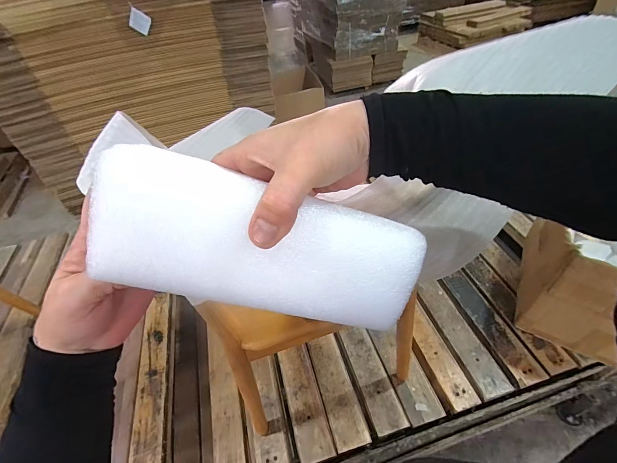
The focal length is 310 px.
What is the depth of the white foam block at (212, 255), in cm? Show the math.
Edges: (89, 207), (420, 267)
True span ≈ 22.9 cm
Apparent span = √((420 - 89)² + (267 - 207)²) = 336 px
Distance from the camera = focal length · true span / apparent span = 310 · 22.9 / 336 = 21.1 cm
